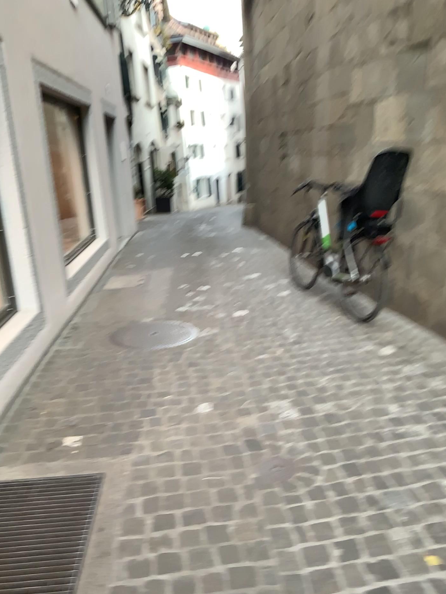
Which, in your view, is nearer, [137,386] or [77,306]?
[137,386]

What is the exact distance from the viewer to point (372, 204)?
379cm

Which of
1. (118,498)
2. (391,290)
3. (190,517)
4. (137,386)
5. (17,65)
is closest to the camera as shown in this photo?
(190,517)

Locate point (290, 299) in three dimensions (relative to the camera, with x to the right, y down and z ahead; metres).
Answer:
(0.64, 0.03, 4.82)

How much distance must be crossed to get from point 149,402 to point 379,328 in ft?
6.08

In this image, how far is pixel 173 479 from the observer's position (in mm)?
2349

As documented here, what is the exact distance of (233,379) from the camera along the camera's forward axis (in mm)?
3308

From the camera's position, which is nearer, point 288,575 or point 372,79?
point 288,575

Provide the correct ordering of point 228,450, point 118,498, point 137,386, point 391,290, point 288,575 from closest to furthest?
point 288,575 < point 118,498 < point 228,450 < point 137,386 < point 391,290

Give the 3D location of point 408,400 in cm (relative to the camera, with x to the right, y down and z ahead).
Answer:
(103, 57, 282)

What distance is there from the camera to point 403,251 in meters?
3.91

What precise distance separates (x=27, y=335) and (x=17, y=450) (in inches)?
40.9

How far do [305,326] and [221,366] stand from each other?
94 cm

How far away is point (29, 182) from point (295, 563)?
10.2 ft

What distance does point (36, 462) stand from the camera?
2.54 metres

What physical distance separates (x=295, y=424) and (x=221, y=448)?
1.42 ft

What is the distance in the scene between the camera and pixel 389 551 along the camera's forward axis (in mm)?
1844

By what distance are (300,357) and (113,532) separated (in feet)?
6.07

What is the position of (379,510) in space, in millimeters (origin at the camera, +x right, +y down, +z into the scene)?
(628, 858, 2045)

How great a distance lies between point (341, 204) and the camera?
160 inches

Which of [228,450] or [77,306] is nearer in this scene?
[228,450]

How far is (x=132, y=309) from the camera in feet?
15.8

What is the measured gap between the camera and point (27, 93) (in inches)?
149
